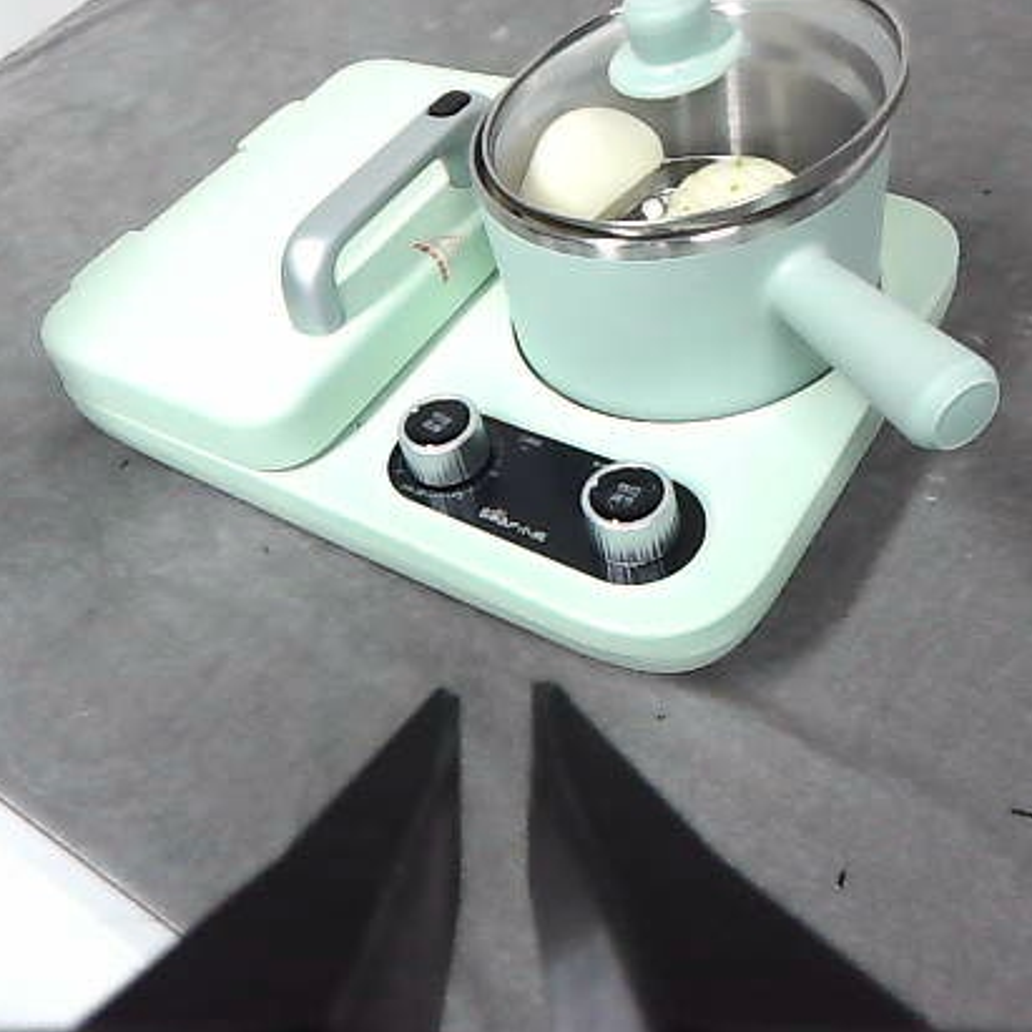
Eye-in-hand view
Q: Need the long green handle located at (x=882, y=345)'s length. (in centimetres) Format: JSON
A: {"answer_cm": 8.7}
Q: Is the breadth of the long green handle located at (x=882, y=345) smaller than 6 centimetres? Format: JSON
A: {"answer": true}
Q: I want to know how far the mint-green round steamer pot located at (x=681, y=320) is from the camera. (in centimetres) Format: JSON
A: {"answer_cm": 39.8}
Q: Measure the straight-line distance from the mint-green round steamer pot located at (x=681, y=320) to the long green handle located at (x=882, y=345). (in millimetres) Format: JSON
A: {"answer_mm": 73}
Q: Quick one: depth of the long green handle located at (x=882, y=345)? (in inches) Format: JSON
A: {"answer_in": 13.8}
